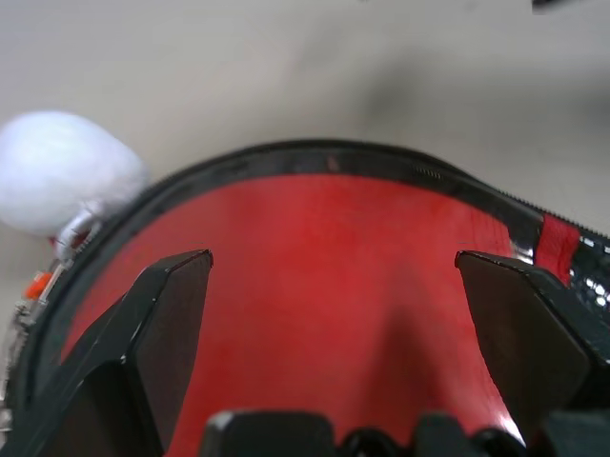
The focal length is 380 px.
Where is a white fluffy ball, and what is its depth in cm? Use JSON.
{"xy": [62, 164], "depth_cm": 15.2}
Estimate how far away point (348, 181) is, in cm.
15.7
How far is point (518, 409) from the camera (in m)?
0.074
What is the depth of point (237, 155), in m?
0.174
